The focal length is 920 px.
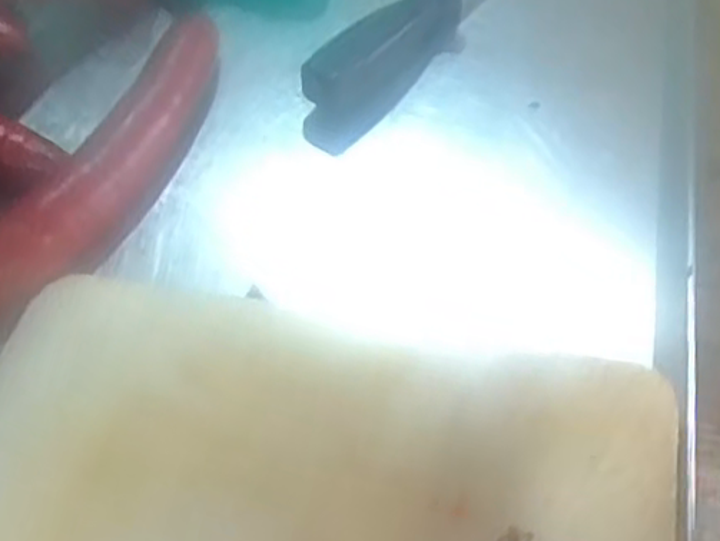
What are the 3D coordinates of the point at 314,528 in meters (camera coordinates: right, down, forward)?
(-0.018, 0.102, 0.374)

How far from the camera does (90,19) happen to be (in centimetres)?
57.3

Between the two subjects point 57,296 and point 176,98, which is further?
point 176,98

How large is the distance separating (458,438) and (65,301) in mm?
193

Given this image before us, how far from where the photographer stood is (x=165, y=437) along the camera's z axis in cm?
39.4

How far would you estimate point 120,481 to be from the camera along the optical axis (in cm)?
38.3

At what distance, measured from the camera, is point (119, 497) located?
380 mm

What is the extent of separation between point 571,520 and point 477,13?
0.34m

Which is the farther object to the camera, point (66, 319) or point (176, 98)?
point (176, 98)

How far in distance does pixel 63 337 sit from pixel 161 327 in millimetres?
44

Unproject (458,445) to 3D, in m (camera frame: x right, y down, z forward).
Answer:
(0.042, 0.073, 0.390)

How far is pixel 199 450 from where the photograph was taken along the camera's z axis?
1.282 feet

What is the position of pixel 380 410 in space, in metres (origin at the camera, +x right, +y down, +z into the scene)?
(0.009, 0.059, 0.397)

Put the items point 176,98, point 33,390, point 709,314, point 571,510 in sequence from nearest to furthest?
point 571,510, point 33,390, point 176,98, point 709,314

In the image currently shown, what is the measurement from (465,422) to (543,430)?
0.03 metres

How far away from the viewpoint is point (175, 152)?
0.51 meters

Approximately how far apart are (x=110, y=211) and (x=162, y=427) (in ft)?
0.45

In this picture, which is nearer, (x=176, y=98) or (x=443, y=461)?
(x=443, y=461)

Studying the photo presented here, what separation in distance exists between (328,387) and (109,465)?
95 millimetres

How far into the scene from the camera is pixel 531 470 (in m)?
0.38

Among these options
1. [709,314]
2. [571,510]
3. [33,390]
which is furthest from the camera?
[709,314]

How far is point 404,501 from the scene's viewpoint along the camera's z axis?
0.38 m

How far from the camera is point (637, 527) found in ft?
1.19
